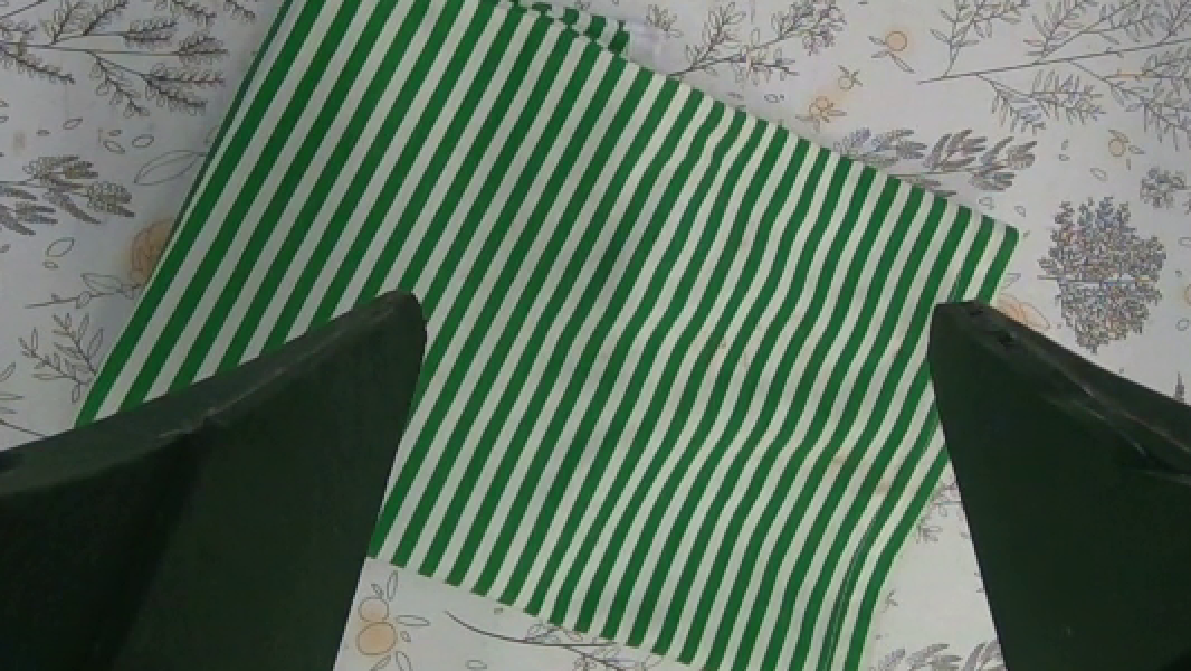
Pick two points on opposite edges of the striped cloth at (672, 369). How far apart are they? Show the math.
Real span ≈ 27.1 cm
Edges: (209, 160), (932, 486)
Span in pixels = √((932 - 209)² + (486 - 160)²) = 793 px
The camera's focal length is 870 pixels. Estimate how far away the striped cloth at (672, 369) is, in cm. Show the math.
Depth = focal length · real span / span in pixels = 870 · 27.1 / 793 = 29.7 cm
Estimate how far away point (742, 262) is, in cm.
31.5
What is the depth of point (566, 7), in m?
0.307
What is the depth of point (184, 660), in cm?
8.1
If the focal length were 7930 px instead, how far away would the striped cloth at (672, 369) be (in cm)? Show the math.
Depth = focal length · real span / span in pixels = 7930 · 27.1 / 793 = 271.0 cm
